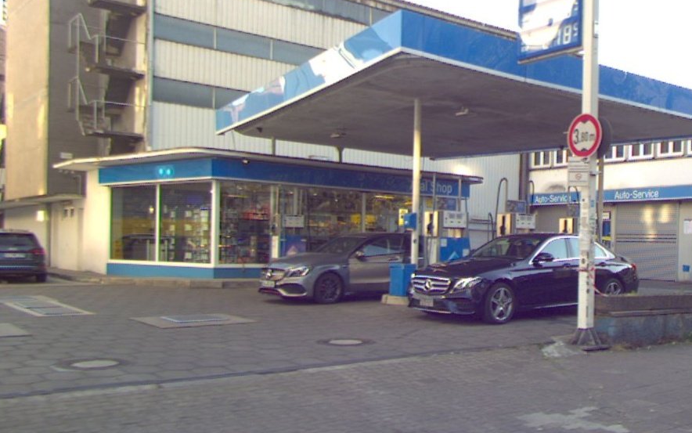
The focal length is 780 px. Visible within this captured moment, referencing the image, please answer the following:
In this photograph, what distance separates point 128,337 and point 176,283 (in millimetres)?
9737

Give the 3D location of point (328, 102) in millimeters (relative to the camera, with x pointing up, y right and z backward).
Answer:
(2344, -334, -17035)

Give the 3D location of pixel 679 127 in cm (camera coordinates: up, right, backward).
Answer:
(215, 822, -1835)

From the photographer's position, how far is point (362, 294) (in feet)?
57.1

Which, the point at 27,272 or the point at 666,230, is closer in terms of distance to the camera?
the point at 27,272

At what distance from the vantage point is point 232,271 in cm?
2121

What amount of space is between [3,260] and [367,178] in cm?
998

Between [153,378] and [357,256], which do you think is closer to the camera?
[153,378]

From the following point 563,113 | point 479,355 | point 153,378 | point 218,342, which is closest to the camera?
point 153,378

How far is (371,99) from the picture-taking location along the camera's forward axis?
16508mm

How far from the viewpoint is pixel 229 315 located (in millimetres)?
13333

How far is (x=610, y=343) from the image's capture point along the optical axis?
33.5 ft

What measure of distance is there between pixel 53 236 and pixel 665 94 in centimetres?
2275

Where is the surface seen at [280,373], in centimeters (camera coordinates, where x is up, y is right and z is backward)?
(-154, -65, -803)

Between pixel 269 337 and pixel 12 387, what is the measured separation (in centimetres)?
388

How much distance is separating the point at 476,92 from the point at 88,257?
15622mm

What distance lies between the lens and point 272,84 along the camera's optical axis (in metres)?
17.5

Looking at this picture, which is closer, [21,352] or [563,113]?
[21,352]

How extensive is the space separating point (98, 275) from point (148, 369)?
16368 mm

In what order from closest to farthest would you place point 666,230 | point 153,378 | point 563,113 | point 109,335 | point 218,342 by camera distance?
point 153,378 → point 218,342 → point 109,335 → point 563,113 → point 666,230

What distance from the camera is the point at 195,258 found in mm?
21942

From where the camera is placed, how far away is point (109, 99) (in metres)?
29.1

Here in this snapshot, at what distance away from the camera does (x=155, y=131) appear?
91.1 ft
